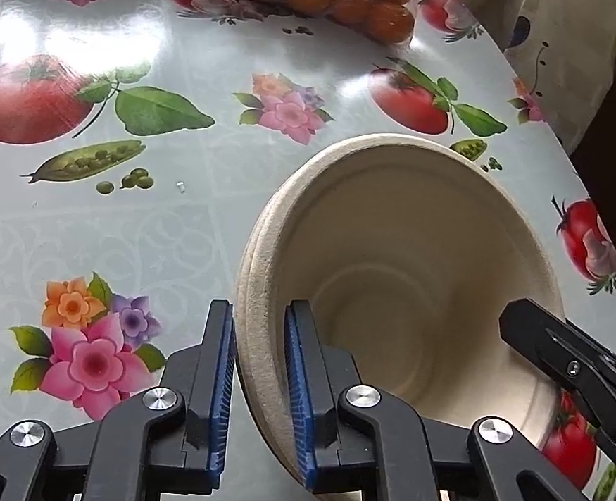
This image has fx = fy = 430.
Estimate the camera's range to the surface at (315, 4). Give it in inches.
11.6 in.
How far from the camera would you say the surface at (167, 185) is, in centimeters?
18.6 cm.
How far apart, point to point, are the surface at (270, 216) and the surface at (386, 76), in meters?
0.227 m.
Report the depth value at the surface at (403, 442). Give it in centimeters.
7.2 cm.
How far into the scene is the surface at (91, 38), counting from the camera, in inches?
8.3 in.
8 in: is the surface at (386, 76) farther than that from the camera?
Yes.
